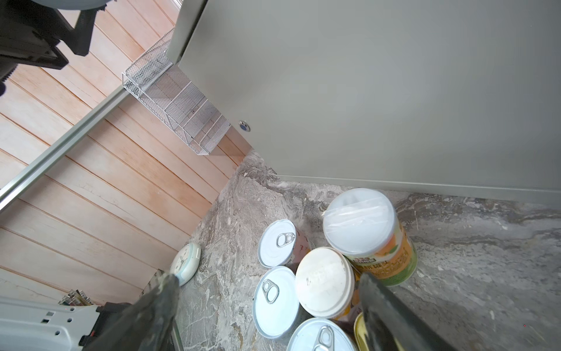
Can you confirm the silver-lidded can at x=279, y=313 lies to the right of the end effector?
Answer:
yep
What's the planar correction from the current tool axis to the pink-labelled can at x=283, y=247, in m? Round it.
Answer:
0.03 m right, 0.13 m down
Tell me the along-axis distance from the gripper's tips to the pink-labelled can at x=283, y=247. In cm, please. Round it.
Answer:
about 15 cm
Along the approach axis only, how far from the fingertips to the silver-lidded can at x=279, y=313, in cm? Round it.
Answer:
about 7 cm
